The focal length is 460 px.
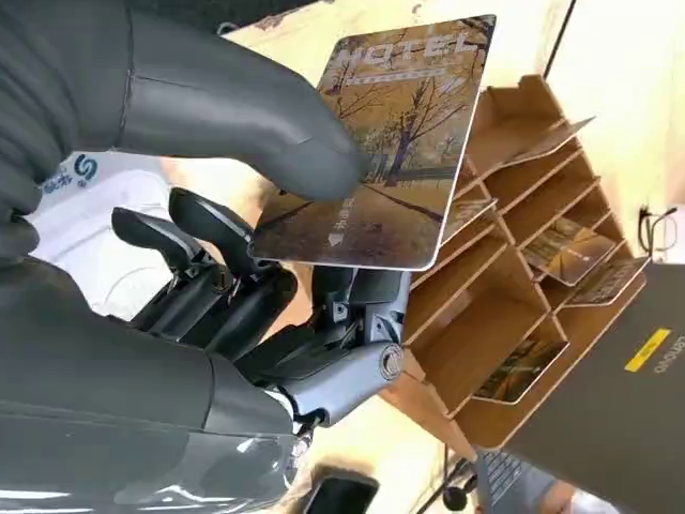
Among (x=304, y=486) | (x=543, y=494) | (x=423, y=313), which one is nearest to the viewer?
(x=423, y=313)

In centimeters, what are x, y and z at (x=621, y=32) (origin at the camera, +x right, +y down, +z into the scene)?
(30.5, -24.5, 49.2)

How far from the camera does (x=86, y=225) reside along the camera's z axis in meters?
0.223

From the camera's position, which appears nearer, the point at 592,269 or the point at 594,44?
the point at 592,269

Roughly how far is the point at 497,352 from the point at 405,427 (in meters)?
0.187

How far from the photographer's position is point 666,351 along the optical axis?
1.426 feet

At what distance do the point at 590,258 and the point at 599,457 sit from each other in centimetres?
18.6

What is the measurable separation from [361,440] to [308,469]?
0.055 meters

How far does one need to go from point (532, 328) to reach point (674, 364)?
0.752 ft

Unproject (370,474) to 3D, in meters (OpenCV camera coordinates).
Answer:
(0.027, 0.204, 0.430)

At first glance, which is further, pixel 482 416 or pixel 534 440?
pixel 534 440

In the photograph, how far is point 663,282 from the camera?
0.520 meters

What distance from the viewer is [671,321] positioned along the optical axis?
0.465 meters

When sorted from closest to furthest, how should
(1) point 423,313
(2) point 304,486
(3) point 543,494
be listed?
(1) point 423,313, (2) point 304,486, (3) point 543,494

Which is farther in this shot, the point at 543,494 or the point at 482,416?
the point at 543,494

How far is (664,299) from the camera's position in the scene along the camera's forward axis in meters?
0.497

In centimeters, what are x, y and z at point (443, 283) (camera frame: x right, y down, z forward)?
(6.3, 1.6, 28.7)

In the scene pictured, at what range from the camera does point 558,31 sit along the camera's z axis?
0.429 meters

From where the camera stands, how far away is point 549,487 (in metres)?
0.543

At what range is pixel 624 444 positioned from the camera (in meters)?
0.374

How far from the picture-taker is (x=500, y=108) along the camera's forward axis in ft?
1.199

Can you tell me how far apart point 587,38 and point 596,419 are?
1.223 ft

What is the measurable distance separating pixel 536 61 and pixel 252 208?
309 millimetres
